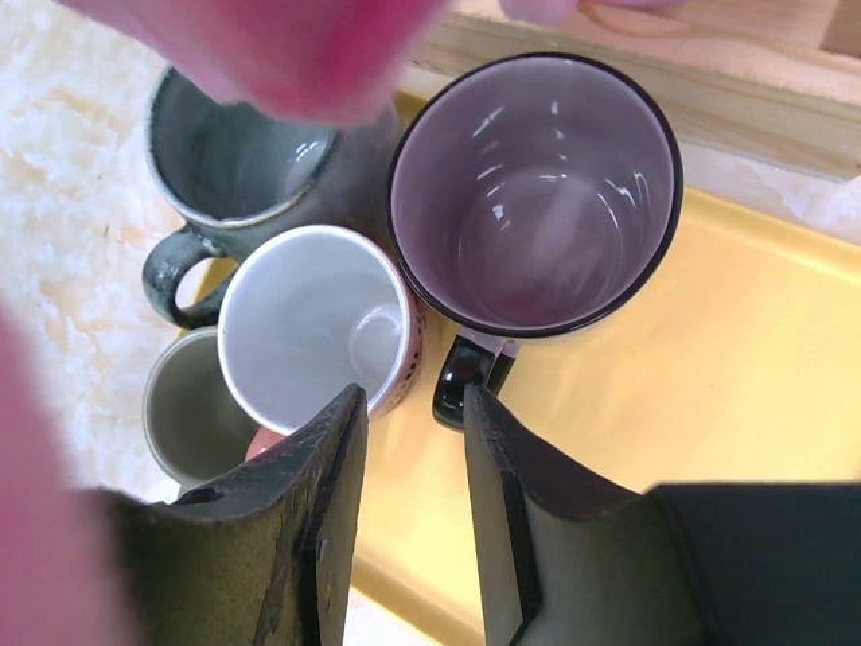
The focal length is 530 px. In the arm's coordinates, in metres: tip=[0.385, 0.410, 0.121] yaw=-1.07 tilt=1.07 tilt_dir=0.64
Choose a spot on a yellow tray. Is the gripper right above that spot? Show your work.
Yellow tray: pixel (724, 376)
Where the gripper would land: (437, 402)
Error right in the image ≈ 0.107 m
Error up in the image ≈ 0.013 m
Image right, in the arm's axes = (cos(yaw), sin(yaw)) = (cos(-1.07), sin(-1.07)) = (0.480, -0.877)
Image up, in the arm's axes = (-sin(yaw), cos(yaw)) = (0.877, 0.480)
Move = error right × image right + error up × image up = 0.107 × (0.480, -0.877) + 0.013 × (0.877, 0.480) = (0.063, -0.088) m
New position = tip + move = (0.385, 0.410) + (0.063, -0.088) = (0.448, 0.322) m
Distance to move = √(0.063² + (-0.088)²) = 0.108 m
Lined up (within 0.02 m)? 0.108 ≥ 0.02, so no
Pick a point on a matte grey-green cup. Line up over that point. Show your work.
Matte grey-green cup: pixel (246, 175)
Where the gripper would land: (437, 402)
Error right in the image ≈ -0.100 m
Error up in the image ≈ 0.108 m
Image right, in the arm's axes = (cos(yaw), sin(yaw)) = (cos(-1.07), sin(-1.07)) = (0.480, -0.877)
Image up, in the arm's axes = (-sin(yaw), cos(yaw)) = (0.877, 0.480)
Move = error right × image right + error up × image up = -0.100 × (0.480, -0.877) + 0.108 × (0.877, 0.480) = (0.047, 0.140) m
New position = tip + move = (0.385, 0.410) + (0.047, 0.140) = (0.432, 0.550) m
Distance to move = √(0.047² + 0.140²) = 0.148 m
Lined up to begin with (within 0.02 m)? 0.148 ≥ 0.02, so no
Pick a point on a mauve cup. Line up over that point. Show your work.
Mauve cup: pixel (536, 182)
Where the gripper would land: (437, 402)
Error right in the image ≈ 0.032 m
Error up in the image ≈ 0.101 m
Image right, in the arm's axes = (cos(yaw), sin(yaw)) = (cos(-1.07), sin(-1.07)) = (0.480, -0.877)
Image up, in the arm's axes = (-sin(yaw), cos(yaw)) = (0.877, 0.480)
Move = error right × image right + error up × image up = 0.032 × (0.480, -0.877) + 0.101 × (0.877, 0.480) = (0.104, 0.020) m
New position = tip + move = (0.385, 0.410) + (0.104, 0.020) = (0.489, 0.430) m
Distance to move = √(0.104² + 0.020²) = 0.106 m
Lined up to begin with (within 0.02 m)? 0.106 ≥ 0.02, so no
